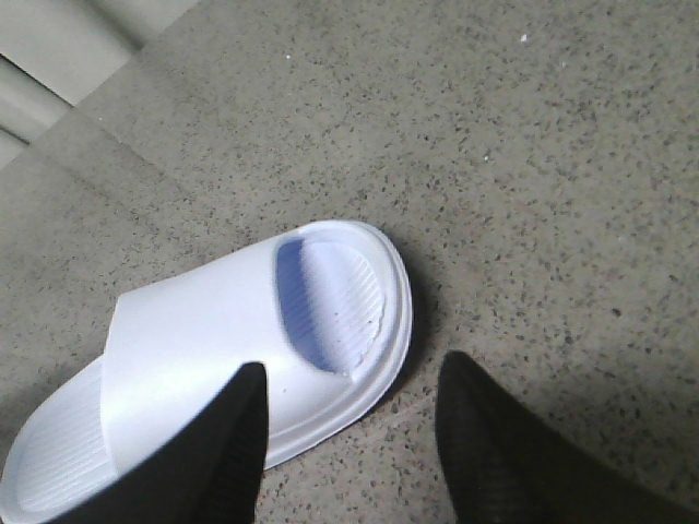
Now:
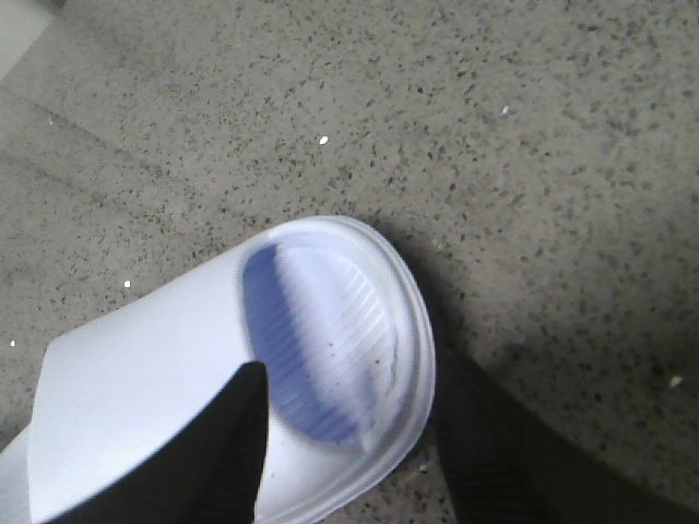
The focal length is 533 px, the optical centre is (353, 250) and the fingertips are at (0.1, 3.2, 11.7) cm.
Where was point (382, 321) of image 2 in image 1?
[377, 293]
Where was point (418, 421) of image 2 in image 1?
[395, 365]
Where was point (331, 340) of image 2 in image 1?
[337, 310]
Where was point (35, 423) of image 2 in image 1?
[108, 350]
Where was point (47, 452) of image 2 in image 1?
[117, 372]
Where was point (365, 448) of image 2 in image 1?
[353, 380]
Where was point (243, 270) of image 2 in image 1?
[277, 254]
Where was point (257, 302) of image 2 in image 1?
[285, 277]
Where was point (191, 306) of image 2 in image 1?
[237, 273]
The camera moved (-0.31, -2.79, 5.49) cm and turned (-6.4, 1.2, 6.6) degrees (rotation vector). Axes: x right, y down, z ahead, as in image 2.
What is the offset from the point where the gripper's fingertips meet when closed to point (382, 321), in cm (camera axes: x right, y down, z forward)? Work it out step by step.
Same point in image 1: (377, 293)
Lens distortion: small
With the camera's turn undone = (377, 293) rotated by (6.4, -1.2, -6.6) degrees = (367, 231)
Disparity in y = 231 - 321 = -90 px
Pixels from centre = 231 - 250 = -19 px
Depth = (focal length × move down - pixels from centre × move ahead) / disparity = (533 × (-2.79) - (-19) × 5.49) / (-90) = (-1487.07 - (-104.31)) / (-90) = -1382.76 / (-90) = 15.4 cm
Right of the camera = (x - centre x) × depth / focal length = (382 - 353) × 15.4 / 533 = 0.8 cm
Down from the camera = (y - centre y) × depth / focal length = (321 - 250) × 15.4 / 533 = 2.1 cm
Offset = (right, down, depth) - fingertips = (0.8, 2.1, 15.4) - (0.1, 3.2, 11.7) = (0.7, -1.1, 3.7) cm
If I closed now, would that point be between the fingertips? no
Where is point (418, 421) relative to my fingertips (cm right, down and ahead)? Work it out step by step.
Same point in image 1: (395, 365)
Lens distortion: small
With the camera's turn undone = (395, 365) rotated by (6.4, -1.2, -6.6) degrees = (392, 299)
Disparity in y = 299 - 421 = -122 px
Pixels from centre = 299 - 250 = 49 px
Depth = (focal length × move down - pixels from centre × move ahead) / disparity = (533 × (-2.79) - 49 × 5.49) / (-122) = (-1487.07 - 269.01) / (-122) = -1756.08 / (-122) = 14.4 cm
Right of the camera = (x - centre x) × depth / focal length = (418 - 353) × 14.4 / 533 = 1.8 cm
Down from the camera = (y - centre y) × depth / focal length = (421 - 250) × 14.4 / 533 = 4.6 cm
Offset = (right, down, depth) - fingertips = (1.8, 4.6, 14.4) - (0.1, 3.2, 11.7) = (1.7, 1.4, 2.7) cm
If I closed now, would that point be between the fingertips? no
